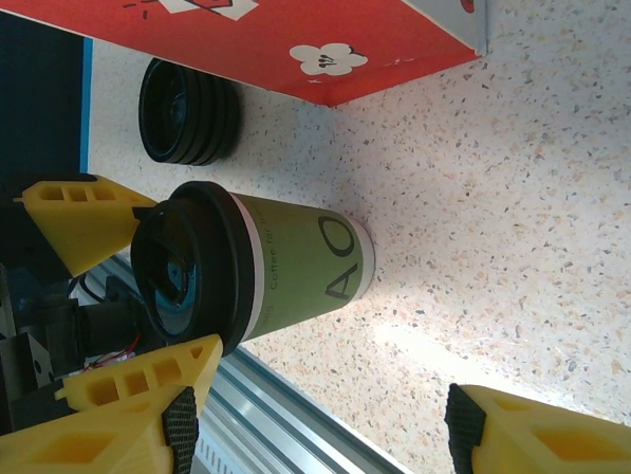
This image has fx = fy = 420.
<question>Which of the takeout coffee at [293, 262] or the metal rail at [293, 416] could a straight wire from the camera reach only using the longer length?
a) the metal rail
b) the takeout coffee</question>
<answer>a) the metal rail</answer>
<question>In the OpenGL convention, where the camera looks down the negative z axis, which object has the more negative z value, the metal rail at [293, 416] or the takeout coffee at [293, 262]?
a) the takeout coffee
b) the metal rail</question>
<answer>b) the metal rail</answer>
<question>Using screen coordinates where y increases downward, is the dy needed to move a cursor from the metal rail at [293, 416] to the takeout coffee at [293, 262] negative or positive?
a) positive
b) negative</question>
<answer>b) negative</answer>
<question>Turn the image upside down: which of the metal rail at [293, 416] or the takeout coffee at [293, 262] would now appear lower?
a) the metal rail
b) the takeout coffee</question>
<answer>b) the takeout coffee</answer>
